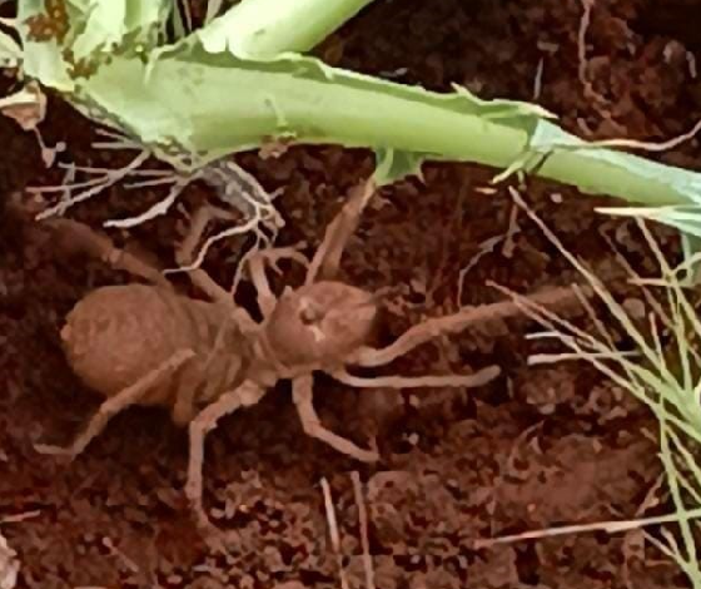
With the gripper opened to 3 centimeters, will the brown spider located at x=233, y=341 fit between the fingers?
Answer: Nope.
